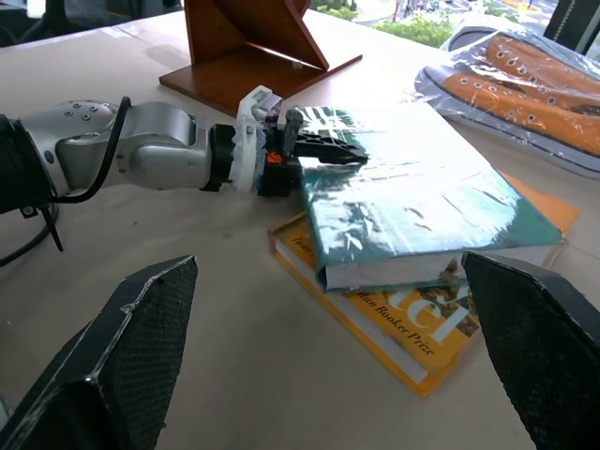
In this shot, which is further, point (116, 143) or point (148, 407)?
point (116, 143)

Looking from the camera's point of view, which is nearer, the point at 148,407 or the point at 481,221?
the point at 148,407

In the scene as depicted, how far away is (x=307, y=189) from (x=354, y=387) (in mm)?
140

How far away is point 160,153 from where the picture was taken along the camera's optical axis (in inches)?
10.16

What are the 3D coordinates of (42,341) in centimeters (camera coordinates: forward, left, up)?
(24.3, 16.8, -7.8)

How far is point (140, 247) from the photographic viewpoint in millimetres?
306

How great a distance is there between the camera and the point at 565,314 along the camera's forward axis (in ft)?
0.211

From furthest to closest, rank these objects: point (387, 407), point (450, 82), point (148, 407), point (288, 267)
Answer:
point (450, 82) > point (288, 267) > point (387, 407) > point (148, 407)

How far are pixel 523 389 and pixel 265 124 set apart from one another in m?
0.262

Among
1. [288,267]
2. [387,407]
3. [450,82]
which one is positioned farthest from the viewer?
[450,82]

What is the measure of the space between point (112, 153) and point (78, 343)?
21.0 cm

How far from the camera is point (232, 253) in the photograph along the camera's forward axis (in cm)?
30.8

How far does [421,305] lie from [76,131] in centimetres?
25.8

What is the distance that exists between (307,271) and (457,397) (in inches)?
5.00

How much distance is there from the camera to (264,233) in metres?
0.327

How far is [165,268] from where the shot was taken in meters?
0.084

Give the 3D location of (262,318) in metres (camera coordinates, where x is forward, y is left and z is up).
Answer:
(0.264, 0.024, -0.067)

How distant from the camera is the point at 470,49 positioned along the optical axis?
454mm

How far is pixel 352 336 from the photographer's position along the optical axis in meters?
0.257

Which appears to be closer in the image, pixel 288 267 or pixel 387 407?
pixel 387 407

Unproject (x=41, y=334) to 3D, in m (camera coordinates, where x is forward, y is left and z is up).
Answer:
(0.247, 0.171, -0.074)

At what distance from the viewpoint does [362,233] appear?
9.53 inches

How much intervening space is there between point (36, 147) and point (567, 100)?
19.66 inches
